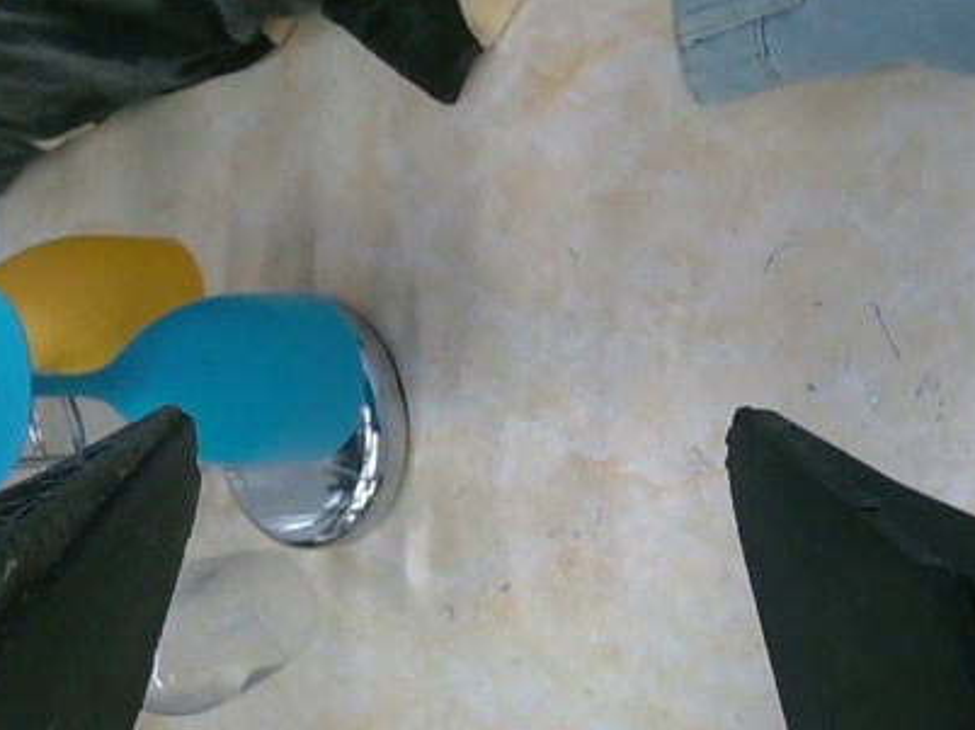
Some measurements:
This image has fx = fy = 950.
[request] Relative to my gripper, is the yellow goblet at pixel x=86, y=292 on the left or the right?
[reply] Going by the photo, left.
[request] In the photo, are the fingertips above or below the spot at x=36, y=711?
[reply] In the photo, the fingertips are above the spot at x=36, y=711.
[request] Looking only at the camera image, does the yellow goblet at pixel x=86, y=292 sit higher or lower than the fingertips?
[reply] The yellow goblet at pixel x=86, y=292 is higher in the camera image.
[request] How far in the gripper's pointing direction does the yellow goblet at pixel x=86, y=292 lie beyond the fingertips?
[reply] Looks like 0.223 meters.
